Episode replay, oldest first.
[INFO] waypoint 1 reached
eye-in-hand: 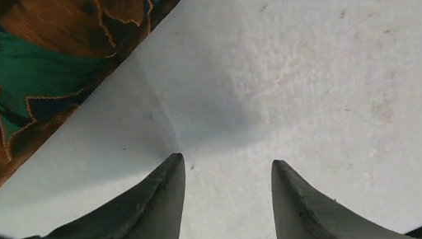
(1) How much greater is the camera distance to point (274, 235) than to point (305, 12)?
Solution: 5.4 cm
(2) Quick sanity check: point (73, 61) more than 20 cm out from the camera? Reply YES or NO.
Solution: NO
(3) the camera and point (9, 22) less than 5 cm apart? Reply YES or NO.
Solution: NO
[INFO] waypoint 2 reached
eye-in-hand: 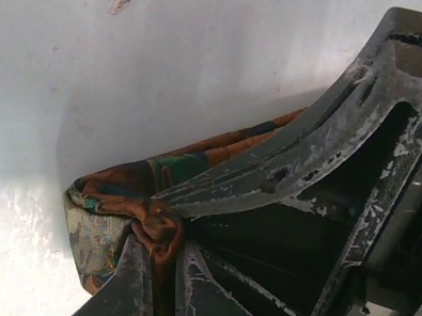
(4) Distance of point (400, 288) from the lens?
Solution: 11.3 cm
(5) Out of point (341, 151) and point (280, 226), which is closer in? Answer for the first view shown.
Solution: Point (280, 226)
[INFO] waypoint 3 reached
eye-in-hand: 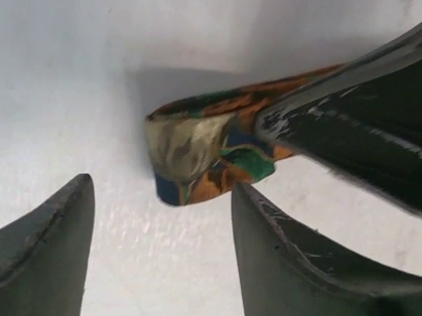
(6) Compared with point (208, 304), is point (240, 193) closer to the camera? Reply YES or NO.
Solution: YES
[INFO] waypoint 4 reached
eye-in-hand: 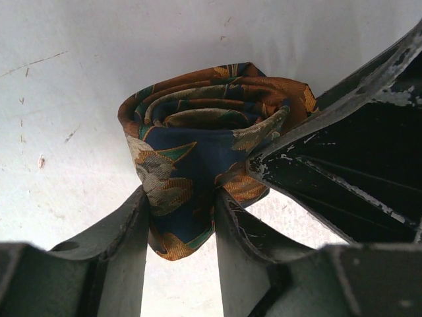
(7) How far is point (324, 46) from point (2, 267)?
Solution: 18.0 cm
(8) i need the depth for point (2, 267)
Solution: 3.1 cm
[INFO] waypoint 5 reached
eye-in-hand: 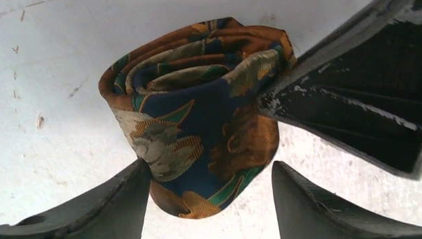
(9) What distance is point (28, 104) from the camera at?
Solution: 17.9 cm
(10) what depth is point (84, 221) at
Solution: 7.3 cm
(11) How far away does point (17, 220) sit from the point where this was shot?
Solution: 20.4 cm
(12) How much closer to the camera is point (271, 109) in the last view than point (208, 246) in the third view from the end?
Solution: 9.4 cm
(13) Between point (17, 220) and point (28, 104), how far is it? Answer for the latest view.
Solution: 8.7 cm
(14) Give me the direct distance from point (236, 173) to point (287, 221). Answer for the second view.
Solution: 2.1 cm
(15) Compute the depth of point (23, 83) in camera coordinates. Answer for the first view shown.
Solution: 10.9 cm
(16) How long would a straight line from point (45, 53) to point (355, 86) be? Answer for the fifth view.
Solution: 16.4 cm
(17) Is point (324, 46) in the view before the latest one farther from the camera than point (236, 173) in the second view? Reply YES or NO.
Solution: YES
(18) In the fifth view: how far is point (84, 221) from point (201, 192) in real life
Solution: 6.5 cm
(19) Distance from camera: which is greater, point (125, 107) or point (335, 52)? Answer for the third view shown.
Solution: Point (335, 52)
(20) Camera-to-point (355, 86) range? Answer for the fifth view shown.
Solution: 11.4 cm
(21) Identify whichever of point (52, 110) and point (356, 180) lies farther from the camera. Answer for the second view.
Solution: Point (52, 110)
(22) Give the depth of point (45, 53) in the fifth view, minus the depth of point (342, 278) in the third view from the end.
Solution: 9.9 cm
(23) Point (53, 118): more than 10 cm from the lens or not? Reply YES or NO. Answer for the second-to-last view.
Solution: YES
